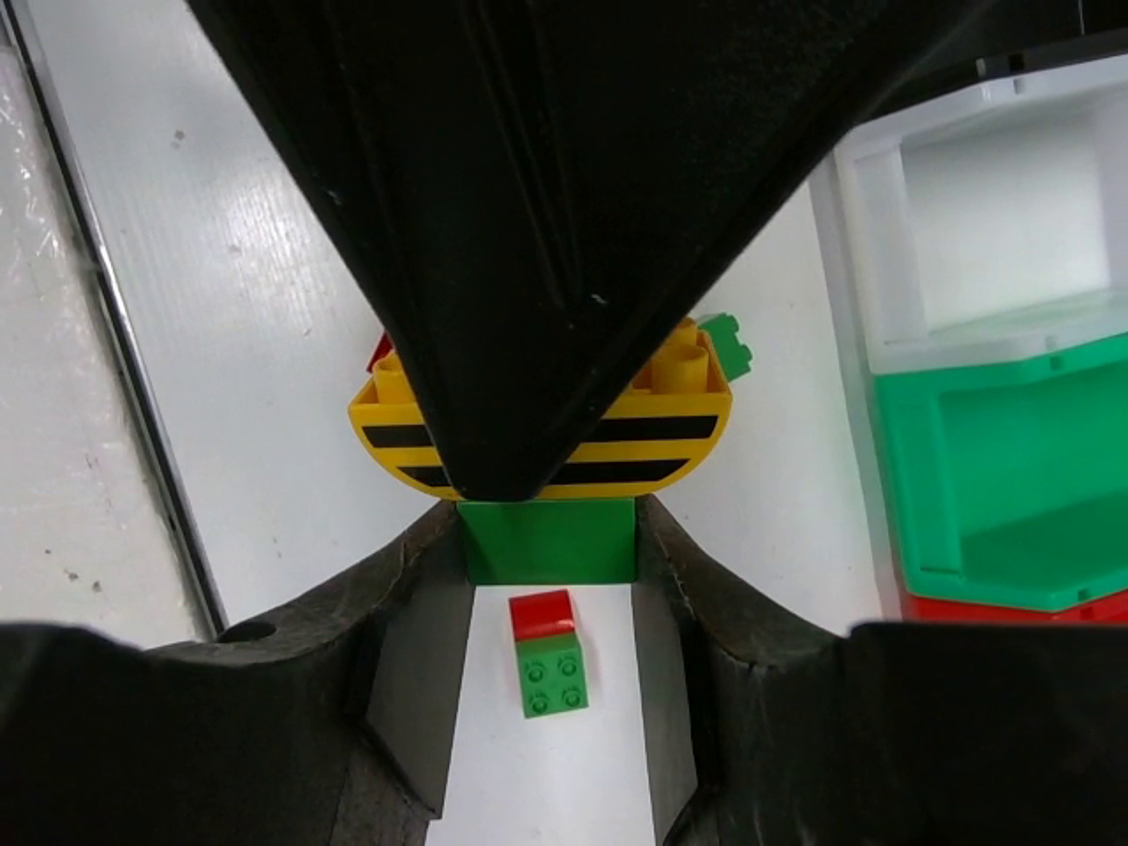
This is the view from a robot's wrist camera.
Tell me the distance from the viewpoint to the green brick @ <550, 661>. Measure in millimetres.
332 millimetres
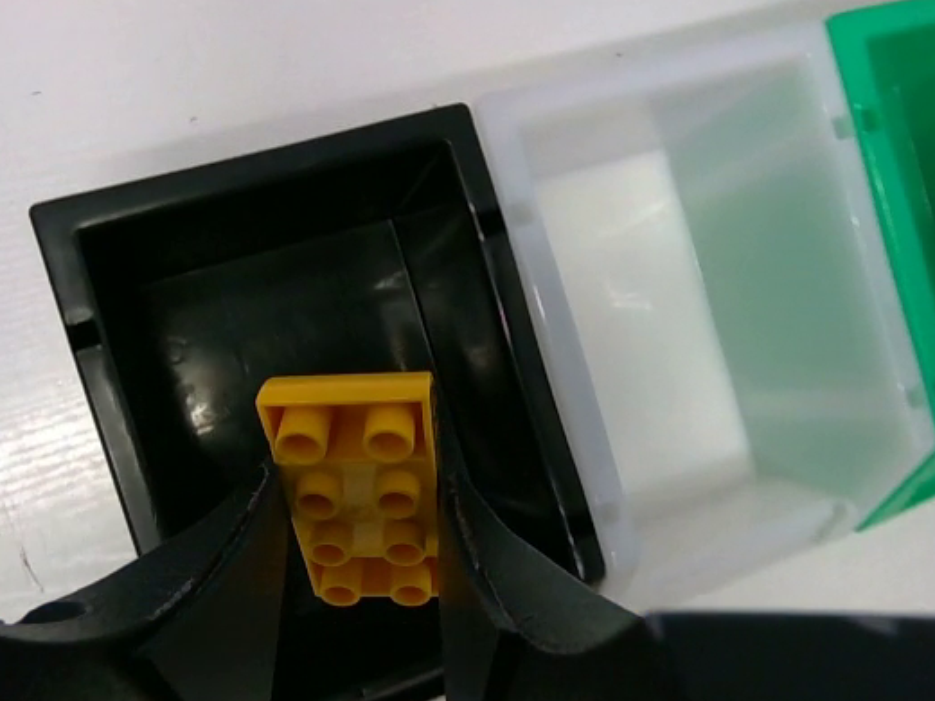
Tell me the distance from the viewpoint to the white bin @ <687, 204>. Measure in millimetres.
288 millimetres
